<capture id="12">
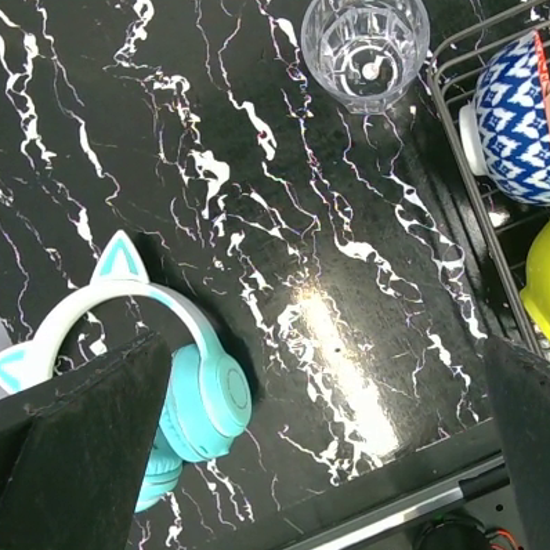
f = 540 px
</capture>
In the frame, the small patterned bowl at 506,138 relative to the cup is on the right.
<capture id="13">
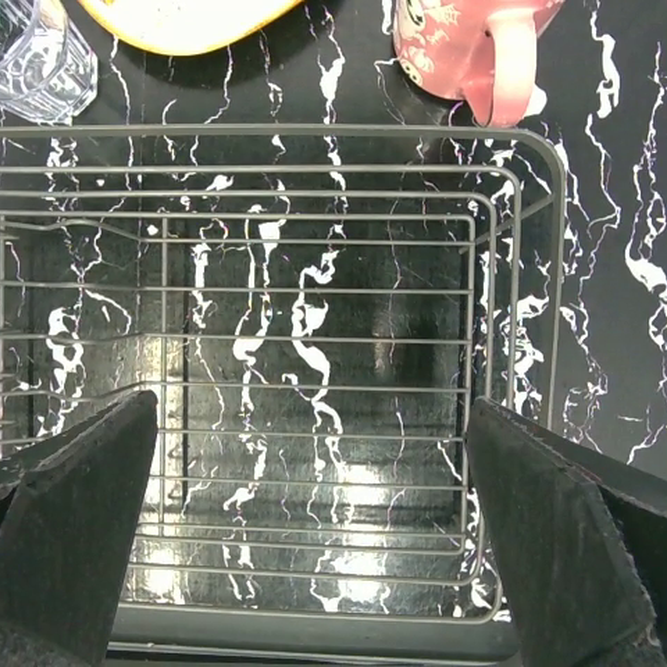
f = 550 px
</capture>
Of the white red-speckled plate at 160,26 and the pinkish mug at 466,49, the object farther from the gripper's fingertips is the white red-speckled plate.
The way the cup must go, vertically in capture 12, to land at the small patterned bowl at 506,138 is down.
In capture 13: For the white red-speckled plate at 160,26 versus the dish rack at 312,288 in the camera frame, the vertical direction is up.
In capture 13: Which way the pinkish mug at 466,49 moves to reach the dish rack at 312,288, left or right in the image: left.
